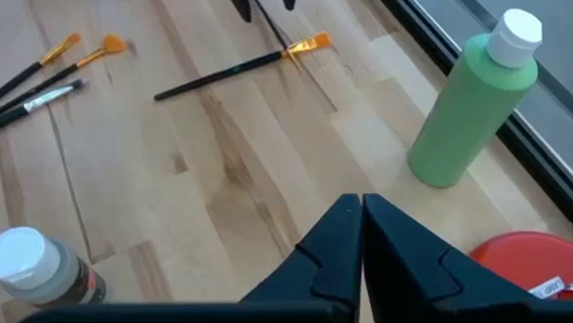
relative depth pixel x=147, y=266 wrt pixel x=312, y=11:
-0.147 metres
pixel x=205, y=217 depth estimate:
0.346 metres
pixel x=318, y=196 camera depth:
0.358 metres
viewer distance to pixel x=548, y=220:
0.352 metres
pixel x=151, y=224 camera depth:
0.341 metres
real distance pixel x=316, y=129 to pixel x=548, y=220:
0.217 metres
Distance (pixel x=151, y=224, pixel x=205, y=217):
0.040 metres
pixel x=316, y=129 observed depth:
0.391 metres
